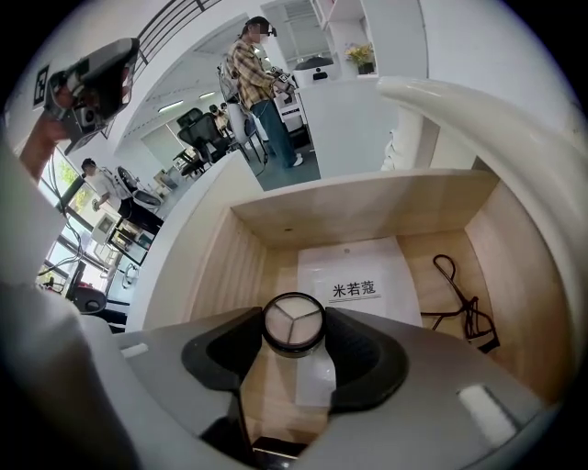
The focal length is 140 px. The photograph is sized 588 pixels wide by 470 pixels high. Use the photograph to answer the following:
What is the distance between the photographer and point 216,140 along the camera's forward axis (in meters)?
1.299

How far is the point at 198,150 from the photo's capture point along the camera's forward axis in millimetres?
1286

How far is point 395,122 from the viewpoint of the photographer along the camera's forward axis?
0.486 m

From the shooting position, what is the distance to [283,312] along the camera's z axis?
0.306 ft

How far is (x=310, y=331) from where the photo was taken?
8.3cm

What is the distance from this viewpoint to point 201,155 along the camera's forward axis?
1.363m

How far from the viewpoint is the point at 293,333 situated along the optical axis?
0.275ft

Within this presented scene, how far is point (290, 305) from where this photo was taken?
9.6 centimetres
